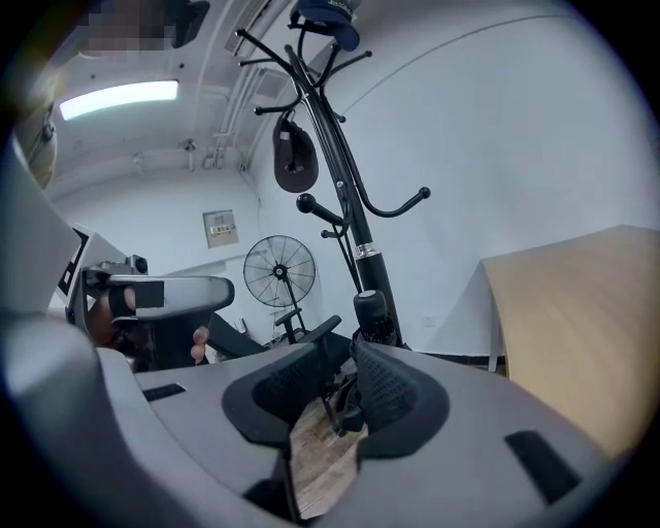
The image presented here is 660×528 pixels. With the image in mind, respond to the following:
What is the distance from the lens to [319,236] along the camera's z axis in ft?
5.377

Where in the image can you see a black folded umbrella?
[372,316]

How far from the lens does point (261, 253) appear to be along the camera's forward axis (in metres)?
1.721

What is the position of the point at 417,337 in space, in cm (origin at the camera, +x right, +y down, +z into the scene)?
(68.3, 59.0, 112.2)

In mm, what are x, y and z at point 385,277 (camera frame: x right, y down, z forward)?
(88, 21, 260)

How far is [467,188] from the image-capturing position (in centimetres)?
65.8

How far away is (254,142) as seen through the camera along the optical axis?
2.012m

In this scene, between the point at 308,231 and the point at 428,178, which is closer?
the point at 428,178

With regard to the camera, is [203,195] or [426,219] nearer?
[426,219]

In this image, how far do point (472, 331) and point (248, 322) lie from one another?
8.890 feet

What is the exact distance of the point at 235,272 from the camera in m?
2.212

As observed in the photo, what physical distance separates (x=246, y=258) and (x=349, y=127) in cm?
165.7

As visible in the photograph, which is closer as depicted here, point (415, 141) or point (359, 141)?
point (415, 141)

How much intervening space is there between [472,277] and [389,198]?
0.754 m

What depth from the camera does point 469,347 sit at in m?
0.828

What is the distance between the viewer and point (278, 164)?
42.8cm

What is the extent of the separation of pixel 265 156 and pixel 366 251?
2758 millimetres

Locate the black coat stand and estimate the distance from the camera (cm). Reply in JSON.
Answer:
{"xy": [344, 175], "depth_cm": 24.9}

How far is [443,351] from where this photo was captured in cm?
97.8
